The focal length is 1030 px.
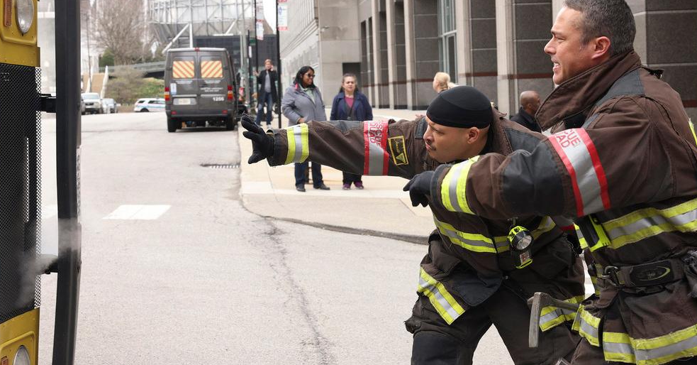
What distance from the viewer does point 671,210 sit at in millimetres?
2899

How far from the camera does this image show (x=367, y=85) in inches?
2246

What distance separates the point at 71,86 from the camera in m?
3.29

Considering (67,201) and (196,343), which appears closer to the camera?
(67,201)

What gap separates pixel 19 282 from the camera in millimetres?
3236

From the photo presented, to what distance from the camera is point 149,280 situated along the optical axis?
28.4 ft

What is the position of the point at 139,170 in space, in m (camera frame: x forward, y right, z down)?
(18.87, -3.81, -0.21)

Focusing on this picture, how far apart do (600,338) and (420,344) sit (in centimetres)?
93

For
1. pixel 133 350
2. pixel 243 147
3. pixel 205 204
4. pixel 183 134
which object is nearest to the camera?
pixel 133 350

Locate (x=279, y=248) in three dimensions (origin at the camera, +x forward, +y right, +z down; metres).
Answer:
(10.39, -0.70, 0.67)

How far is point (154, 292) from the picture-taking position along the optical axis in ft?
26.8

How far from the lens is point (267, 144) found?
3.90 m

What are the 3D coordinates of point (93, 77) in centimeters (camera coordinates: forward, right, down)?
(7202, -1769, -727)

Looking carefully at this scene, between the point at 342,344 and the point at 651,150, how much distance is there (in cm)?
404

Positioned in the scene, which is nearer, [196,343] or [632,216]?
[632,216]

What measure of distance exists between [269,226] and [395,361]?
19.4ft

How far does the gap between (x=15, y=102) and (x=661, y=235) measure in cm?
197

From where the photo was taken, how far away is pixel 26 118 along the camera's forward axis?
3.24 metres

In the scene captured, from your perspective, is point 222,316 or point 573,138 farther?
point 222,316

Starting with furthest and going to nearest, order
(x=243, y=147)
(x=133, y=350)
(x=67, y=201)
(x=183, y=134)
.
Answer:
(x=183, y=134)
(x=243, y=147)
(x=133, y=350)
(x=67, y=201)

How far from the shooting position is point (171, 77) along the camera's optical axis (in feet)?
100

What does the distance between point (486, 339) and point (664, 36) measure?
10.7 metres

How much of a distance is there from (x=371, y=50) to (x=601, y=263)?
51843mm
